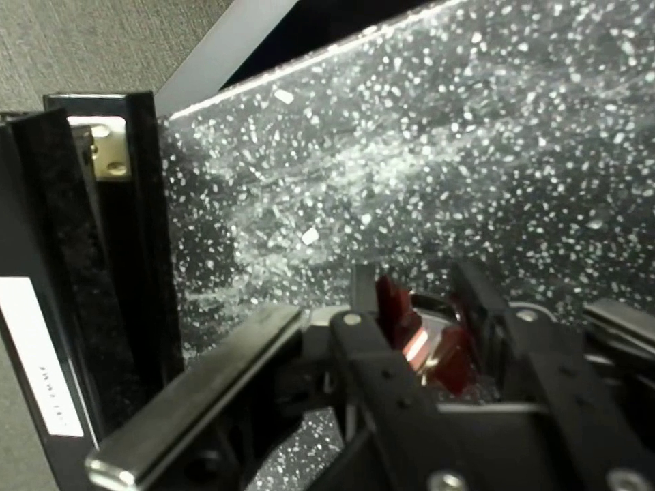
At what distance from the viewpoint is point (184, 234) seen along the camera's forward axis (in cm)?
18.6

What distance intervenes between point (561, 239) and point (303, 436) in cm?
10.7

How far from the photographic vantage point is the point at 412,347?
14.8 centimetres

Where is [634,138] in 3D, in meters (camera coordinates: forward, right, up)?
(0.148, 0.091, 0.032)

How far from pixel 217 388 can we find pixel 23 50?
1.143m

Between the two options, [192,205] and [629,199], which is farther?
[192,205]

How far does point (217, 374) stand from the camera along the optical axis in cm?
10.5

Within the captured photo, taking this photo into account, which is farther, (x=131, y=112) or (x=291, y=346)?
(x=131, y=112)

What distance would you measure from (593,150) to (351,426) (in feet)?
0.389

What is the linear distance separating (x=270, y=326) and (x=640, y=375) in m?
0.079

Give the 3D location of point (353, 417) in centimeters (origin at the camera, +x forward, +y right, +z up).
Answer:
(8.3, 0.4, -2.9)

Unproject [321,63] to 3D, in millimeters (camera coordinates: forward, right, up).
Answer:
(159, -2, 58)

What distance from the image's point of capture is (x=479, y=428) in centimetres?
9.0

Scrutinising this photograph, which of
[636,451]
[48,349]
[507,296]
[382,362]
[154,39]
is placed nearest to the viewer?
[636,451]

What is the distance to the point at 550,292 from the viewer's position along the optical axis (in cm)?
16.5

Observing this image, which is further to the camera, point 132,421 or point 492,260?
point 492,260

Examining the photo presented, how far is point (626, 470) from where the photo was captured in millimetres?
70

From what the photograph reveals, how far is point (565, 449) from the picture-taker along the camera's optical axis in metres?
0.081

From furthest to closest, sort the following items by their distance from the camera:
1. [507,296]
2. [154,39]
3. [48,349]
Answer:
[154,39], [507,296], [48,349]

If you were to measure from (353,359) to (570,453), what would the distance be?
0.042 metres

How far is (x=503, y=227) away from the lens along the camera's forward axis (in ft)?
0.534

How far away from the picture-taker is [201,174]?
0.178m

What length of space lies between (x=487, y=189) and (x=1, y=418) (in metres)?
1.567
